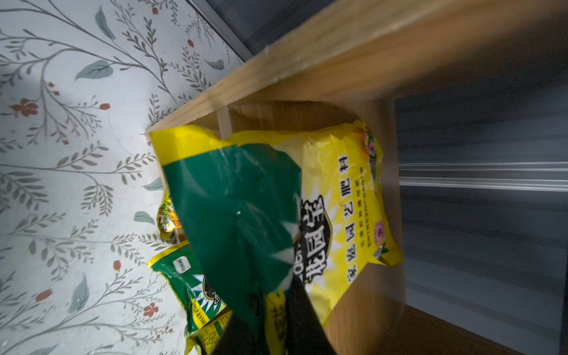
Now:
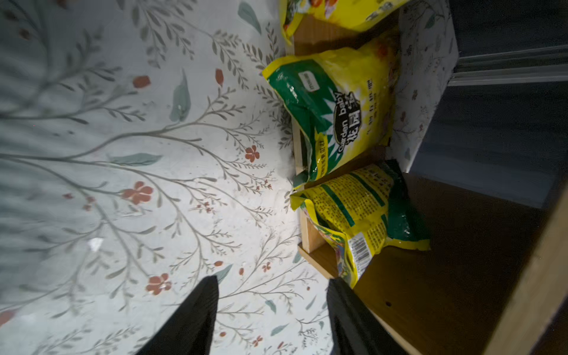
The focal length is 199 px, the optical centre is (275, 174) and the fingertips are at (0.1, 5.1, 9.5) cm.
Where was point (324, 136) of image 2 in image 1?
[196, 302]
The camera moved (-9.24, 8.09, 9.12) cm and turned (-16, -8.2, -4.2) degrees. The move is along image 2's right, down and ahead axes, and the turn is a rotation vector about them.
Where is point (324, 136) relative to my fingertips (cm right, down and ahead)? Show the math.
In image 1: (196, 302)
Lens distortion: small
Without the rotation = (196, 302) rotated by (16, 8.2, 4.2) degrees = (229, 226)
Shift in x = 229 − 324 = -95 px
Pixels from centre = 229 − 275 = -46 px
Depth = (focal length × move right − pixels from centre × move ahead) ÷ shift = (199 × (-9.24) − (-46) × 9.12) ÷ (-95) = (-1838.76 − (-419.52)) ÷ (-95) = -1419.24 ÷ (-95) = 14.9 cm
Right of the camera ≈ 3.7 cm
Down from the camera ≈ -2.6 cm
From the fingertips = (right, down, depth) − fingertips = (3.7, -2.6, 14.9) − (0.1, 5.1, 9.5) = (3.6, -7.7, 5.4) cm
Would closing now pinch that exact spot? no
